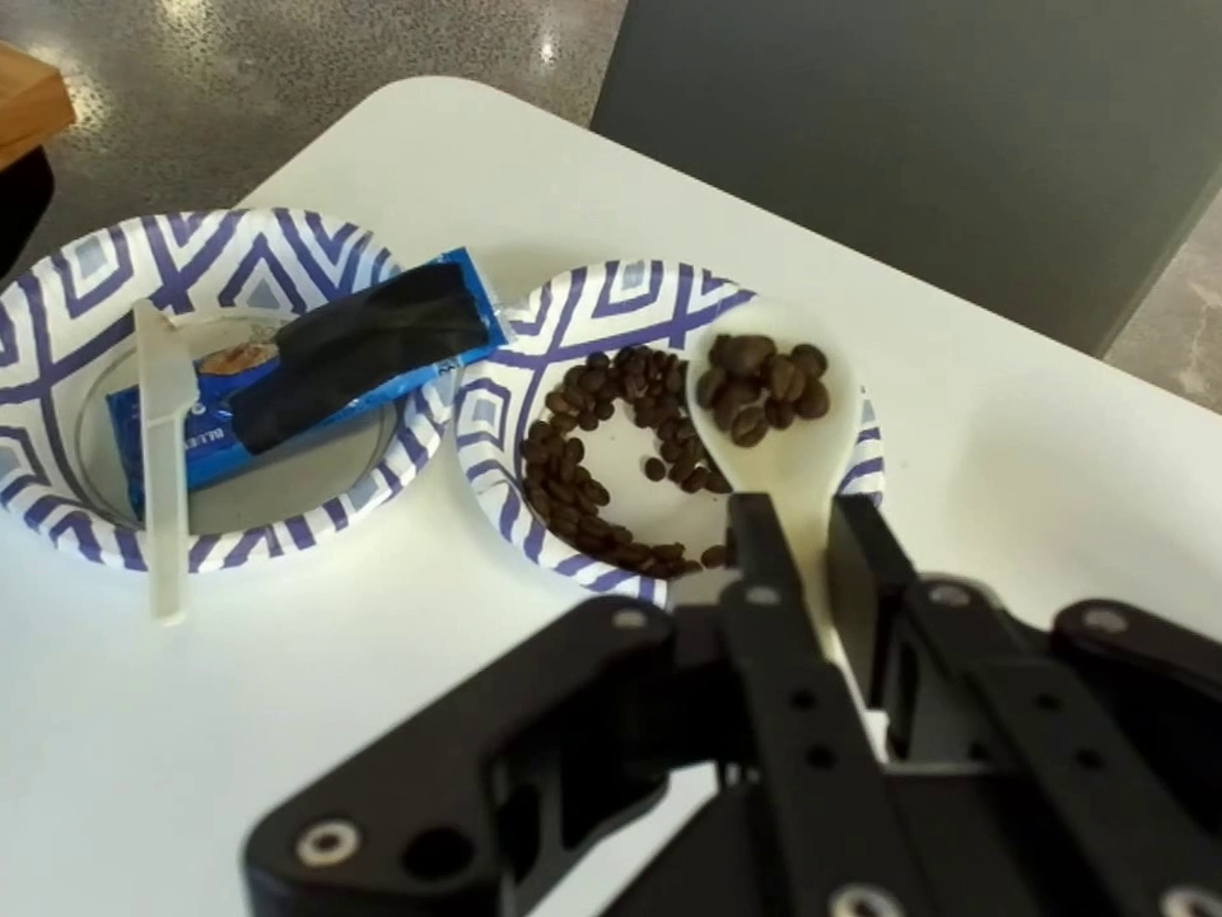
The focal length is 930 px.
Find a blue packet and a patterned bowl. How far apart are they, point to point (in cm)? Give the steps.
Blue packet: at (409, 329), depth ≈ 30.5 cm
Patterned bowl: at (606, 307), depth ≈ 35.6 cm
Difference across the image ≈ 6.5 cm
Depth difference = 35.6 − 30.5 = 5.1 cm
Straight-line distance = √(difference across the image² + depth difference²) = √(6.5² + 5.1²) = 8.3 cm
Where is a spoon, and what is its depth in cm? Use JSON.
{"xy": [793, 466], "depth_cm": 18.4}
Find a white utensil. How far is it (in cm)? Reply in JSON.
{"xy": [159, 348], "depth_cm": 31.7}
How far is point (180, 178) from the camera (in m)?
1.40
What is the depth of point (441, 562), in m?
0.32
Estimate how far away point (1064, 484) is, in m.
0.38
